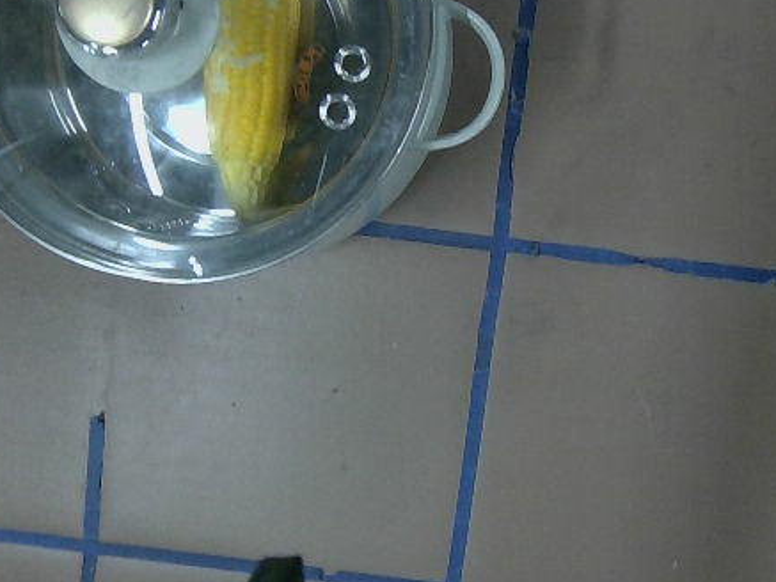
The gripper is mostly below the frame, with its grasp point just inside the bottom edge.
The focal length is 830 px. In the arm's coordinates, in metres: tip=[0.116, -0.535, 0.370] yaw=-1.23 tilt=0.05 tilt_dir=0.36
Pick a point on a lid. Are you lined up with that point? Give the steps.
Lid: at (176, 36)
Where the gripper would land: (512, 325)
Offset right in the image ~ -0.139 m
Offset up in the image ~ 0.147 m
Image right, in the arm's axes = (cos(yaw), sin(yaw)) = (cos(-1.23), sin(-1.23)) = (0.334, -0.942)
Image up, in the arm's axes = (-sin(yaw), cos(yaw)) = (0.942, 0.334)
Move = offset right * image right + offset up * image up = -0.139 * (0.334, -0.942) + 0.147 * (0.942, 0.334) = (0.092, 0.180) m
Target = tip + move = (0.116, -0.535) + (0.092, 0.180) = (0.208, -0.355) m
Distance to move = sqrt(0.092**2 + 0.180**2) = 0.202 m
Lined up (within 0.02 m)? 0.202 >= 0.02, so no
